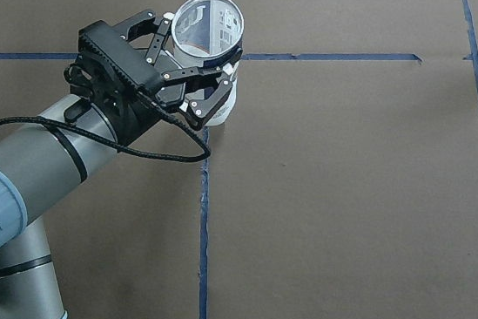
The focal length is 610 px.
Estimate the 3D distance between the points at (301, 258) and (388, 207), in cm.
13.9
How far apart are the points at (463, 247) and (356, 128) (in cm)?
21.0
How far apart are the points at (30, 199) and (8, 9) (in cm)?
49.5
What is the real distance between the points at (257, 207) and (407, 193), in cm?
20.5
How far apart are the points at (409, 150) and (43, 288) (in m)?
0.52
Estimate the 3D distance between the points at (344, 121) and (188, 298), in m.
0.32
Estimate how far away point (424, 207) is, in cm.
82.2
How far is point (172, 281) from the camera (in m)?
0.79
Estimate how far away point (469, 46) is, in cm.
90.2
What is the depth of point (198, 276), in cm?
78.5
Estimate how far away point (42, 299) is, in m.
0.60
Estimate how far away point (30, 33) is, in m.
0.91
